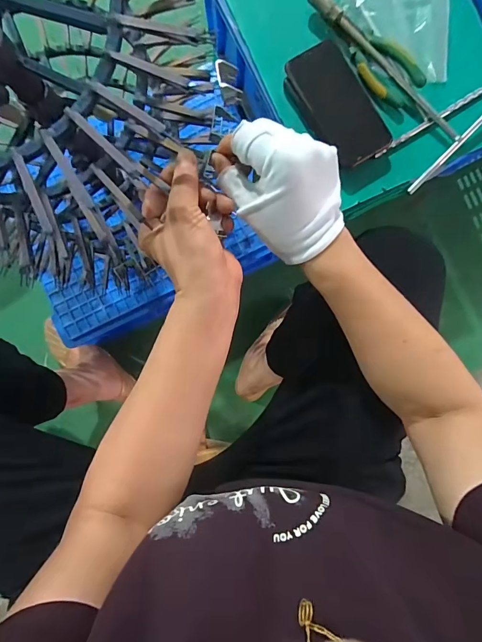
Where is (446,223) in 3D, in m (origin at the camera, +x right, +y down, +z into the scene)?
(0.470, -0.223, 0.843)

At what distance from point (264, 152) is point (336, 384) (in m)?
0.262

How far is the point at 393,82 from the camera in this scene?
506mm

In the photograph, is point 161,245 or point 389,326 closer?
point 161,245

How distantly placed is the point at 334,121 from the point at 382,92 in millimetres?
77

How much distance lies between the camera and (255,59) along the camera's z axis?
0.528 metres

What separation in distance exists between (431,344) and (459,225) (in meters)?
0.650

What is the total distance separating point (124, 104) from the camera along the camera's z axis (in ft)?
0.804

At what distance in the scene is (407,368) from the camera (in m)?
0.335

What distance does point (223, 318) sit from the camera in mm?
305

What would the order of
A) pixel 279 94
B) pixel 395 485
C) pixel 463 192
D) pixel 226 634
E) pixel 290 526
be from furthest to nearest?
1. pixel 463 192
2. pixel 279 94
3. pixel 395 485
4. pixel 290 526
5. pixel 226 634

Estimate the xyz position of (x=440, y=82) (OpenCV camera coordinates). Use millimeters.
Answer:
(276, -330, 510)

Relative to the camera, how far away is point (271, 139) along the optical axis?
27.7cm

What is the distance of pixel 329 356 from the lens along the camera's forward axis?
0.424 meters

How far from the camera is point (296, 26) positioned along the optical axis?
0.523 metres

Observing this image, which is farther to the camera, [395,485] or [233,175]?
[395,485]

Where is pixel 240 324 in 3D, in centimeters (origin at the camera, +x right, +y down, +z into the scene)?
(-0.2, 0.7, 82.6)

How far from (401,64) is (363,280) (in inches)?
14.28

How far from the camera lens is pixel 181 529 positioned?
0.243 meters

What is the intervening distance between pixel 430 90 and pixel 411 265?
0.287 m

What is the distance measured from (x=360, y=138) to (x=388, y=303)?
29.7cm

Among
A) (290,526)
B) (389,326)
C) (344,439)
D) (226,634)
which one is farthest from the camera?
(344,439)

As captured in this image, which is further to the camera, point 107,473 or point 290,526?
point 107,473
